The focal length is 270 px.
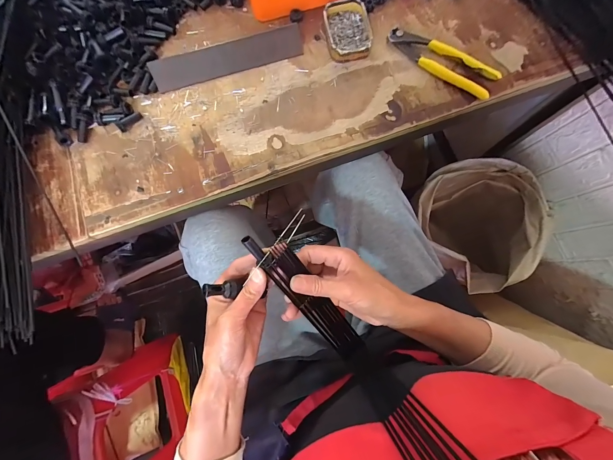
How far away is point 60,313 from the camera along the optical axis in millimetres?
672

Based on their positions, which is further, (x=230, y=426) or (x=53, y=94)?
(x=53, y=94)

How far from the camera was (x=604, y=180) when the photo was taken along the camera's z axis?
1.710 feet

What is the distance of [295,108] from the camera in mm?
384

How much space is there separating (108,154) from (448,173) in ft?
2.23

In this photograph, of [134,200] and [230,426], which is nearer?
[230,426]

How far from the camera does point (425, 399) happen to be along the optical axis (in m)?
0.23

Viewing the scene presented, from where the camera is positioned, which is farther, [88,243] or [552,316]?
[552,316]

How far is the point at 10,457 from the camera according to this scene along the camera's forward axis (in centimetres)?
49.2

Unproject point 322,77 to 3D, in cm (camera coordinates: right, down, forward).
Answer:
(2.4, -22.2, 38.7)

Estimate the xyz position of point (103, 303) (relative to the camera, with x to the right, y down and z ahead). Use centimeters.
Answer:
(-65.8, 23.7, 85.9)

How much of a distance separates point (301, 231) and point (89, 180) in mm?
762

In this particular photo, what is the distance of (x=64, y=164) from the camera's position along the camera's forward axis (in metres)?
0.37

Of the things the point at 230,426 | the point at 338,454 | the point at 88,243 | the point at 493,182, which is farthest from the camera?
the point at 493,182

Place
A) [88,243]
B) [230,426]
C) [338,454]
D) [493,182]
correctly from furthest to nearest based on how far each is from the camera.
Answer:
1. [493,182]
2. [88,243]
3. [230,426]
4. [338,454]

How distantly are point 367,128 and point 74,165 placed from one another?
1.351ft

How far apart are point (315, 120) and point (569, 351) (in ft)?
2.14

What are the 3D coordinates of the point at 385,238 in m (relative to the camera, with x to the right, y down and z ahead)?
(0.123, 0.013, 0.414)

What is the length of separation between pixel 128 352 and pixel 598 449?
1.04 meters

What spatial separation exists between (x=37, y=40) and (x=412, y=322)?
24.85 inches

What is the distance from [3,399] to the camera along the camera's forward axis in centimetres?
49.9

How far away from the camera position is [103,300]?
862 millimetres

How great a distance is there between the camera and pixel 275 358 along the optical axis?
394 mm
